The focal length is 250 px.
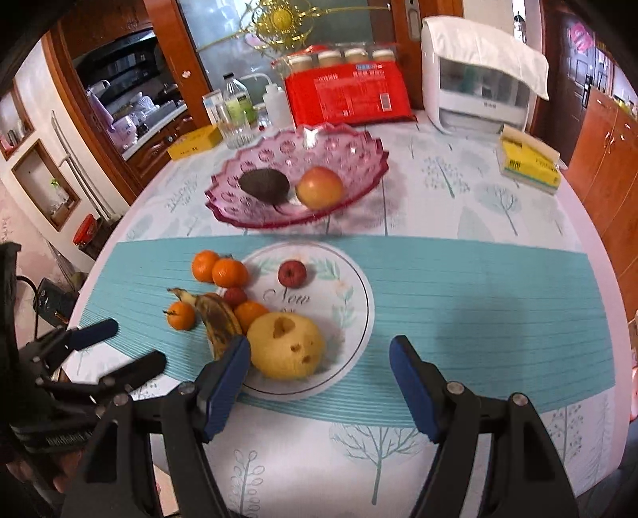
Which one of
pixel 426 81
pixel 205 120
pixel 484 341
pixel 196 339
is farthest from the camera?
pixel 205 120

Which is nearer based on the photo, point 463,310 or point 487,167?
point 463,310

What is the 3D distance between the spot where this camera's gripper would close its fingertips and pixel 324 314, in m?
0.140

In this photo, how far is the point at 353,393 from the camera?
0.712 ft

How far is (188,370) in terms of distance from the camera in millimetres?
255

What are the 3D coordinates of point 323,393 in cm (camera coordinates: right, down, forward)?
(0.4, 11.8, 22.2)

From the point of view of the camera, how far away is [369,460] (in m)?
0.176

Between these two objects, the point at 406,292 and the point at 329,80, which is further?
the point at 329,80

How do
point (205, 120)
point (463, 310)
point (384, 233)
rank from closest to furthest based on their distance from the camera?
point (463, 310)
point (384, 233)
point (205, 120)

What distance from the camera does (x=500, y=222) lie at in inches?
11.50

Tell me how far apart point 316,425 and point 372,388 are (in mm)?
66

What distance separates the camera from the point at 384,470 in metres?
0.167

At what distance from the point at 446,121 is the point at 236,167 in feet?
1.521

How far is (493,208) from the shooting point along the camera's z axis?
0.309 m

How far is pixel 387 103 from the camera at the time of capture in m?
0.451

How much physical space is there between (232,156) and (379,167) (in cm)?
40.9

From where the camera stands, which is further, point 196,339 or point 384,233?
point 384,233

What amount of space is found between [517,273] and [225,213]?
0.405 meters

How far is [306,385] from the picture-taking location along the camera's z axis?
22.9cm

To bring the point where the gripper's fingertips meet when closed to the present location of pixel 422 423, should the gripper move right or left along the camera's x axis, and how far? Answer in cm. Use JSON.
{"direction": "right", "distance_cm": 3.6}

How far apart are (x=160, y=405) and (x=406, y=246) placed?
30.0 cm

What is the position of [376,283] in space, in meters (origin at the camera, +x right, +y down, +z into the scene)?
(0.066, 0.010, 0.279)

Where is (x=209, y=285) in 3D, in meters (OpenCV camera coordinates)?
(-0.156, 0.015, 0.320)

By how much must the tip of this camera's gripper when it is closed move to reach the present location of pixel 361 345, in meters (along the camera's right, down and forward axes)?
(0.041, 0.037, 0.113)

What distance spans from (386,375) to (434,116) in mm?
543

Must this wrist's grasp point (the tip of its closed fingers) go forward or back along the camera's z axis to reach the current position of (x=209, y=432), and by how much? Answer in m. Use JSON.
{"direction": "back", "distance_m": 0.067}

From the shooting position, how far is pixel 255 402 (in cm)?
22.6
